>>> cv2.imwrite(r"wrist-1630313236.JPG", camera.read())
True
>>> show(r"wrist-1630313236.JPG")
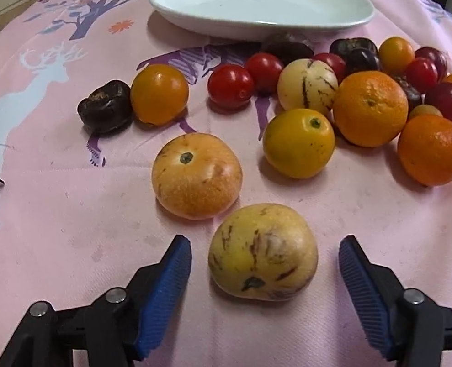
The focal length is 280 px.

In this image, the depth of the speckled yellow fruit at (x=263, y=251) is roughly 9.1 cm.
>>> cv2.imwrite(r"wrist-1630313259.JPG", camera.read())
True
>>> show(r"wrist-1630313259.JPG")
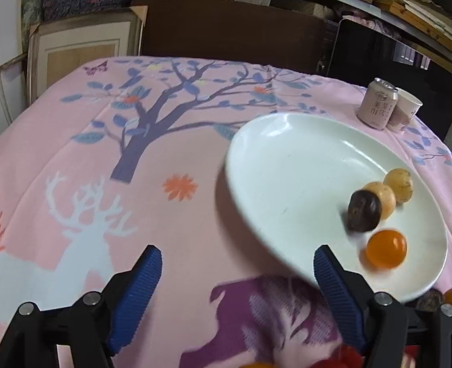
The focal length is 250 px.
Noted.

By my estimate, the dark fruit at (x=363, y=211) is 20.0 cm from the camera.
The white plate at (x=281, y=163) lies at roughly 26.7 cm from the camera.
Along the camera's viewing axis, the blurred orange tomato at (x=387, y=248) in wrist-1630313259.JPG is 16.7 cm out.
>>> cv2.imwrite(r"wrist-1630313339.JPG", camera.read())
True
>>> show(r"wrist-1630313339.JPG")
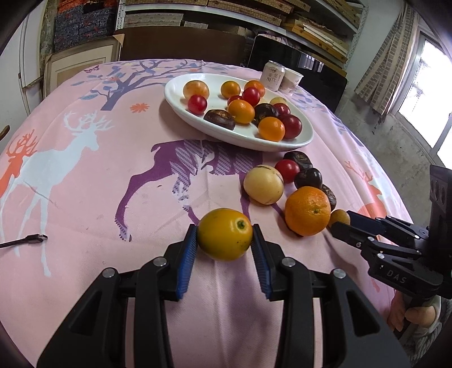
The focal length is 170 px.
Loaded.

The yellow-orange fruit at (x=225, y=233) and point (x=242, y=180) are 9.7 cm apart.
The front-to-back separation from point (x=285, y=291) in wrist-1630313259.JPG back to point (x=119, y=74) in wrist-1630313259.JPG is 25.2 cm.
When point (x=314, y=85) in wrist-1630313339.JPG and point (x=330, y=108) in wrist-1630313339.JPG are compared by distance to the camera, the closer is point (x=314, y=85) in wrist-1630313339.JPG.
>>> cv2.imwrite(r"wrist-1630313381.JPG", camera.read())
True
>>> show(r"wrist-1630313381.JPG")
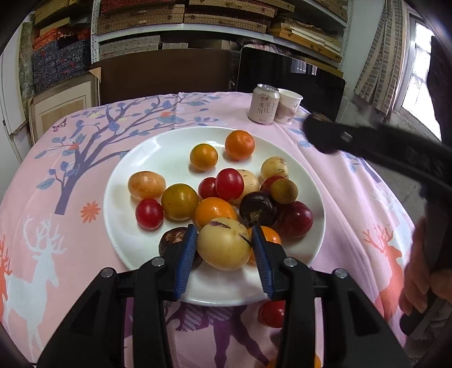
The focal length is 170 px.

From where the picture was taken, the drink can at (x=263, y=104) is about 36.3 cm away.
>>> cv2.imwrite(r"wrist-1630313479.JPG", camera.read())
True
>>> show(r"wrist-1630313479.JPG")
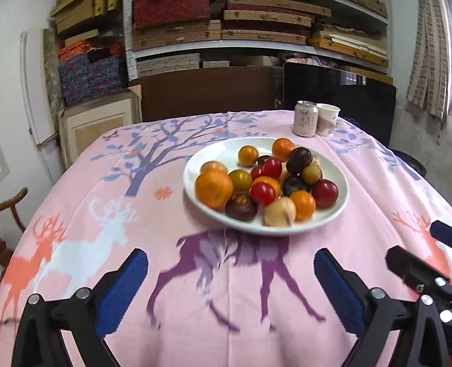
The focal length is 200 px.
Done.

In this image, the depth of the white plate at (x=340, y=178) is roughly 29.1 cm.
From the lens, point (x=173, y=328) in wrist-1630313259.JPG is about 14.1 cm away.
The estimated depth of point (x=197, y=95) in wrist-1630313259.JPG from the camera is 38.2 cm.
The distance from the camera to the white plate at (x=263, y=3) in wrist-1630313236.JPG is 29.4 cm.
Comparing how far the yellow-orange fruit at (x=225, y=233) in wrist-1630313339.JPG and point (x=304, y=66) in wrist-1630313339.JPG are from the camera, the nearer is the yellow-orange fruit at (x=225, y=233) in wrist-1630313339.JPG.
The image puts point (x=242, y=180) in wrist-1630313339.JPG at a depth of 19.0 cm.
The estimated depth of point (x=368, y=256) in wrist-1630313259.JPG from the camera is 18.1 cm.
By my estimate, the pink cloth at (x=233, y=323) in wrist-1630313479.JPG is 15.7 cm from the camera.
